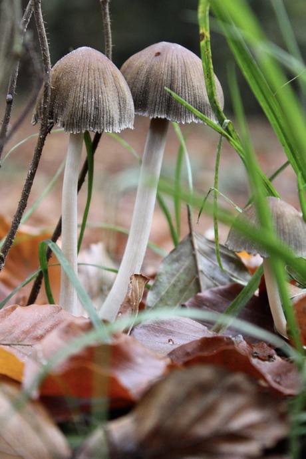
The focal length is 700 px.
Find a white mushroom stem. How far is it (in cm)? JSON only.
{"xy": [139, 217], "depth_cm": 24.0}
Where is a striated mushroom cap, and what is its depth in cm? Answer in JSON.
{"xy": [88, 94], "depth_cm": 21.0}
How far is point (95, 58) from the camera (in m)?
0.214
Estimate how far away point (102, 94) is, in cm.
21.0
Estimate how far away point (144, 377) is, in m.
0.162
